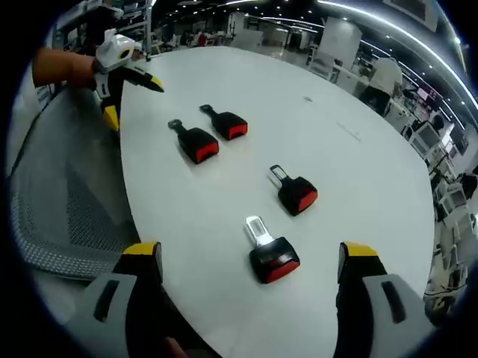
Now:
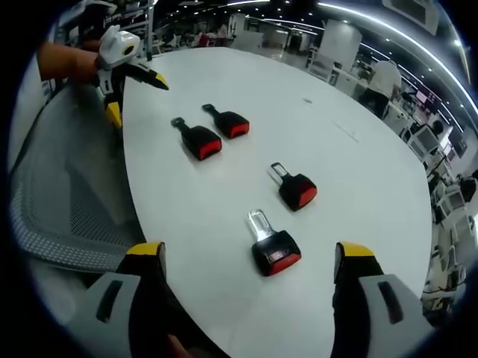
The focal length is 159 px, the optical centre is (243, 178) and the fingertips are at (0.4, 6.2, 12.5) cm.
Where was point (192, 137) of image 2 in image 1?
[188, 140]
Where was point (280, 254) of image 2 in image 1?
[278, 261]
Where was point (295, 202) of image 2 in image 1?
[294, 207]
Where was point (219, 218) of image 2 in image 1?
[217, 223]
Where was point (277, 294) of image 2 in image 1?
[276, 301]
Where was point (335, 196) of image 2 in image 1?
[337, 198]
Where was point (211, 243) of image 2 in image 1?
[208, 249]
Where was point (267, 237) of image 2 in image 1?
[266, 244]
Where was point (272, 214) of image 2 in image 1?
[270, 219]
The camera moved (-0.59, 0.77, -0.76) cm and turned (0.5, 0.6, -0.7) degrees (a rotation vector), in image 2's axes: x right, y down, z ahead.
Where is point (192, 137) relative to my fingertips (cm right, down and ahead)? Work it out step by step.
In image 1: (188, 140)
Lens distortion: small
Corrected for the turn = (188, 140) rotated by (-0.5, -0.6, 0.7) degrees = (187, 141)
Shift in x = 187 - 192 = -5 px, too small to triangulate
Depth by eye ≈ 27.0 cm
Right of the camera ≈ -9.2 cm
Down from the camera ≈ -7.4 cm
From the fingertips = (right, down, depth) - fingertips = (-9.2, -7.4, 27.0) - (0.4, 6.2, 12.5) = (-9.6, -13.6, 14.5) cm
Is that point where the fingertips would close? no
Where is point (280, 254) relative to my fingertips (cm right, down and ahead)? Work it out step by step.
In image 1: (278, 261)
Lens distortion: too large to triangulate
Depth by eye ≈ 17.0 cm
Right of the camera ≈ 4.4 cm
Down from the camera ≈ 9.2 cm
From the fingertips = (right, down, depth) - fingertips = (4.4, 9.2, 17.0) - (0.4, 6.2, 12.5) = (4.0, 3.0, 4.5) cm
Is that point where the fingertips would close? no
